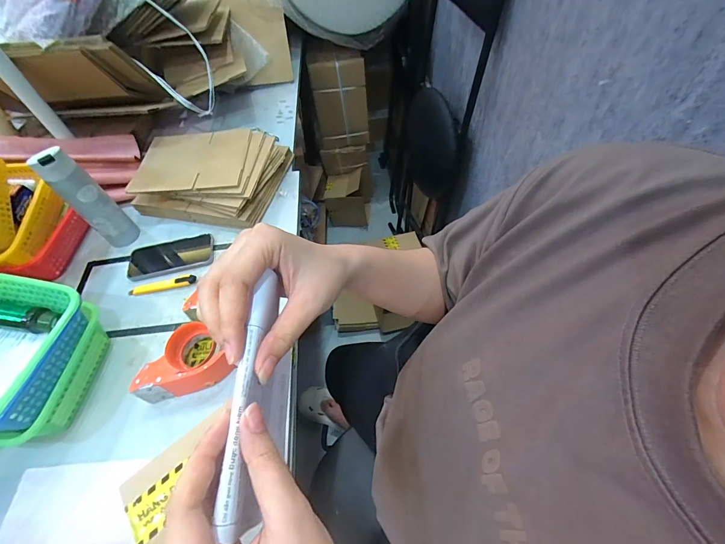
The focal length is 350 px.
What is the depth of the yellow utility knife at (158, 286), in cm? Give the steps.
Edge pixels: (128, 293), (197, 278)
Actual size across the line of sight ≈ 13.8 cm
Apparent size = √((197 − 128)² + (293 − 278)²) = 71 px
Depth = focal length × actual size / apparent size = 350 × 13.8 / 71 = 68.0 cm
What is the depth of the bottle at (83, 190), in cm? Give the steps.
Edge pixels: (40, 152), (133, 242)
Actual size across the line of sight ≈ 25.8 cm
Apparent size = √((133 − 40)² + (242 − 152)²) = 129 px
Depth = focal length × actual size / apparent size = 350 × 25.8 / 129 = 70.0 cm
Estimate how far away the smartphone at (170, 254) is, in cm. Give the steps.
Edge pixels: (128, 266), (213, 248)
Actual size across the line of sight ≈ 18.2 cm
Apparent size = √((213 − 128)² + (266 − 248)²) = 87 px
Depth = focal length × actual size / apparent size = 350 × 18.2 / 87 = 73.2 cm
